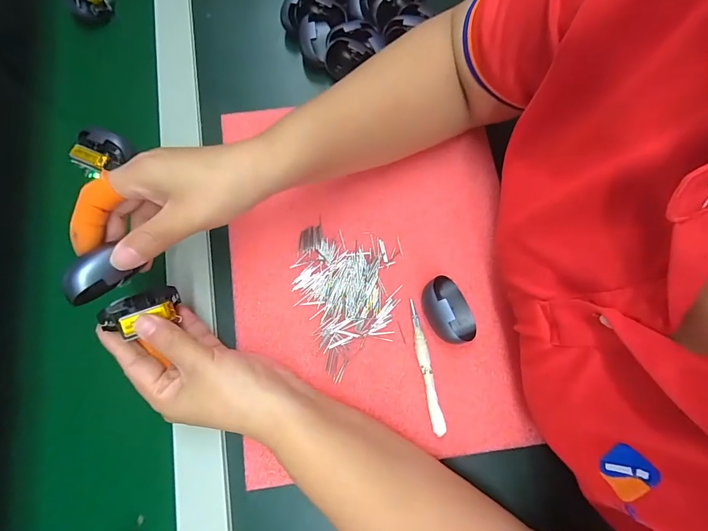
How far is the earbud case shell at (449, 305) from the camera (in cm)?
31.8
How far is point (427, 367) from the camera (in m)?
0.311
